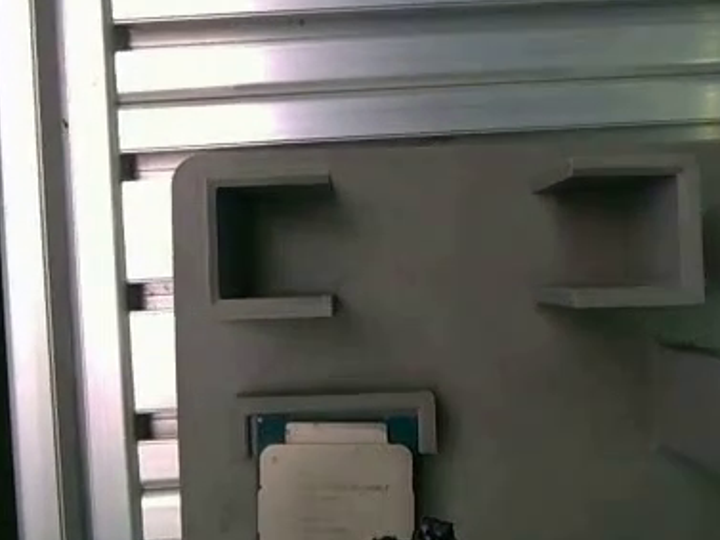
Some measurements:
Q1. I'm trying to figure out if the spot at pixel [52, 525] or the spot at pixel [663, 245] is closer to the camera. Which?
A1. spot at pixel [663, 245]

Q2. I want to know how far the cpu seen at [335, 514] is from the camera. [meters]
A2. 0.211

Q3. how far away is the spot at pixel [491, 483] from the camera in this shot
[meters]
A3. 0.228

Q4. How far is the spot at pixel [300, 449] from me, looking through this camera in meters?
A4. 0.212

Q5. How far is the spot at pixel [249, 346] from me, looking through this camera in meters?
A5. 0.227

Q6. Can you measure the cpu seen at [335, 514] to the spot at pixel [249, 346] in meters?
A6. 0.055

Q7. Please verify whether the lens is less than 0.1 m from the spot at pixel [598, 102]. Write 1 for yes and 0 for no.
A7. 0

